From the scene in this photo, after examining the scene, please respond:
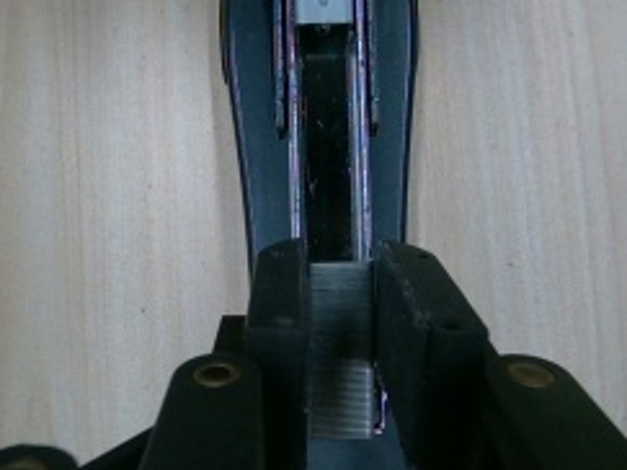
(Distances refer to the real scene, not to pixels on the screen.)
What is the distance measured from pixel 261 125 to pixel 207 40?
0.123 feet

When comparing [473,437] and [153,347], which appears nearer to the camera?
[473,437]

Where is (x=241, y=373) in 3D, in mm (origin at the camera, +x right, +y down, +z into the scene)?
(-9, 18, 72)

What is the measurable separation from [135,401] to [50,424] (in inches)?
0.99

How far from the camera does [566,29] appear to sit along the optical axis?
0.165 meters

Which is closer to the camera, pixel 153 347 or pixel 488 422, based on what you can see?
pixel 488 422

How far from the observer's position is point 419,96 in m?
0.162

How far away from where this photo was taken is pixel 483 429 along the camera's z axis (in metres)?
0.070

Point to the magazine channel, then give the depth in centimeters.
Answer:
(328, 138), 12.1 centimeters

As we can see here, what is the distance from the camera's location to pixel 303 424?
0.254 feet

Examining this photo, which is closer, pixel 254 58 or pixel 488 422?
pixel 488 422

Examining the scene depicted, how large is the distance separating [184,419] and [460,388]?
0.037 metres

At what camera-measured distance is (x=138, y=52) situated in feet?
0.534

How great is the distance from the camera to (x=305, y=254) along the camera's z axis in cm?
10.2

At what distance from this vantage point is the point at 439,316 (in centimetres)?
7.7

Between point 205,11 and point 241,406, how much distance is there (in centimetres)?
13.3

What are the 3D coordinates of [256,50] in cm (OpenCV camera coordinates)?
(-1.5, -4.8, 14.6)

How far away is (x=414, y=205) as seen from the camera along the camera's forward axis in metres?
0.160
